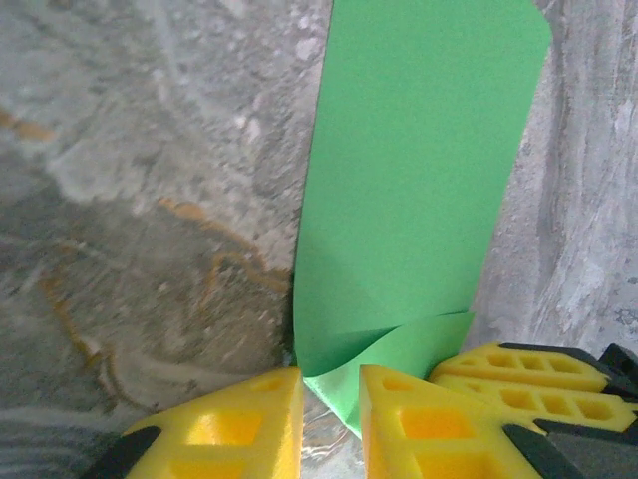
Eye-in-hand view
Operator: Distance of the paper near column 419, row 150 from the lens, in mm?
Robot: 106 mm.
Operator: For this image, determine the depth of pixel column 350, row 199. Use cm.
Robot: 9.1 cm.
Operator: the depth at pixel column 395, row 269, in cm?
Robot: 11.3 cm.
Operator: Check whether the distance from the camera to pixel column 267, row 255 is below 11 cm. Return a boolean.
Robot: True
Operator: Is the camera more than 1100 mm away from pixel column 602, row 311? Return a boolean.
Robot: False
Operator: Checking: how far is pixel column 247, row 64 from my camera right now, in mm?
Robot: 64 mm.
